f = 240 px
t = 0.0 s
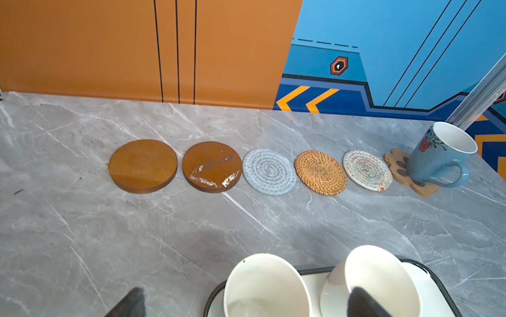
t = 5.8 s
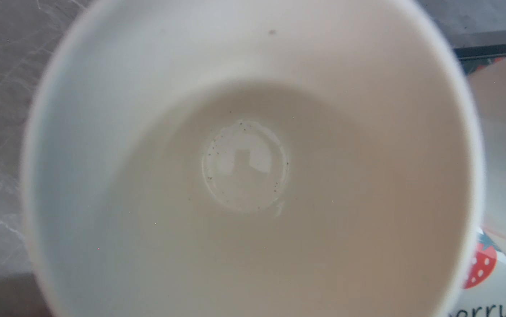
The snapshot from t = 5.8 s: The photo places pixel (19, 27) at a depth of 0.139 meters.
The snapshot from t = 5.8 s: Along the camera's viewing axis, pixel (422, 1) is 0.155 meters out.
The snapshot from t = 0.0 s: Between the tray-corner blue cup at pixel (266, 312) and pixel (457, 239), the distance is 0.395 meters.
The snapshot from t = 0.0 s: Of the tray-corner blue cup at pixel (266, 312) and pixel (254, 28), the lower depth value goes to the tray-corner blue cup at pixel (266, 312).
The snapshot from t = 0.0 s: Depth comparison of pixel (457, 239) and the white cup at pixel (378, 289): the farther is pixel (457, 239).
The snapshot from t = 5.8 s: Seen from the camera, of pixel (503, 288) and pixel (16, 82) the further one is pixel (503, 288).
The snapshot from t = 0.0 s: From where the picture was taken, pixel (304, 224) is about 0.410 meters away.
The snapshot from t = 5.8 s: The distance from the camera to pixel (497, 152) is 0.091 meters.
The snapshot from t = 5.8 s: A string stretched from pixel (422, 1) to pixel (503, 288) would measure 0.186 meters.
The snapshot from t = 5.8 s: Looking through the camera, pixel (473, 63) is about 0.146 meters away.
